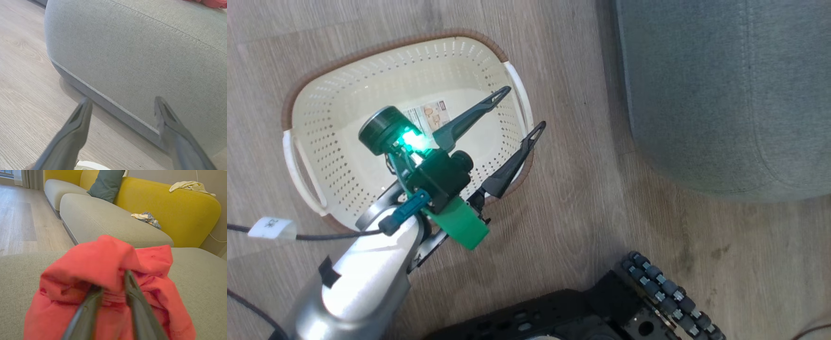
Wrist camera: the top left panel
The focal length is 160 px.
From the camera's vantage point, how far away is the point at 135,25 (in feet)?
0.966

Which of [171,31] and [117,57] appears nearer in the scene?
[171,31]

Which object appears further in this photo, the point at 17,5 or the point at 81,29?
the point at 17,5

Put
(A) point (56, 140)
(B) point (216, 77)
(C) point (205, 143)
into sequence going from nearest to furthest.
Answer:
(A) point (56, 140) → (B) point (216, 77) → (C) point (205, 143)

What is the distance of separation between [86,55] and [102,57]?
0.157 ft

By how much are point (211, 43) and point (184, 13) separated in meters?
0.080

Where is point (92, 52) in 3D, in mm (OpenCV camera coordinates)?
(-48, -75, 371)

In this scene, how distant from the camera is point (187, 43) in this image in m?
0.257

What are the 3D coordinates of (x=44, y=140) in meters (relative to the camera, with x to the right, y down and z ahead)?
(-0.179, 0.143, 0.428)

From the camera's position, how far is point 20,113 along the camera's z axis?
1.557 ft

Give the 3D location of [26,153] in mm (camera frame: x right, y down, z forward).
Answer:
(-210, 164, 397)

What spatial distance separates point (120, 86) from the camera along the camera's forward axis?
0.362 metres

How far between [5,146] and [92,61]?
0.294 metres

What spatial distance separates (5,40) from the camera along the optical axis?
0.730 metres

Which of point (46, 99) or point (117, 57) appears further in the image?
point (46, 99)

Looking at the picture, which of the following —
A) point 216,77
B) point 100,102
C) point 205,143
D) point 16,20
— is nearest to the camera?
point 216,77

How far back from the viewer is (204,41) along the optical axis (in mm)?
251

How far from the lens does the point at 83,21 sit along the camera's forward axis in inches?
13.90

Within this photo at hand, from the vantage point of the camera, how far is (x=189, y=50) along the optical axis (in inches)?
10.09

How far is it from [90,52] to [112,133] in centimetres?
24.8

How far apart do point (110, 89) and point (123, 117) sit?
0.285ft

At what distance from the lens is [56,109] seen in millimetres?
507

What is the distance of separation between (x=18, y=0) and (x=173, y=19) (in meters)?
1.211
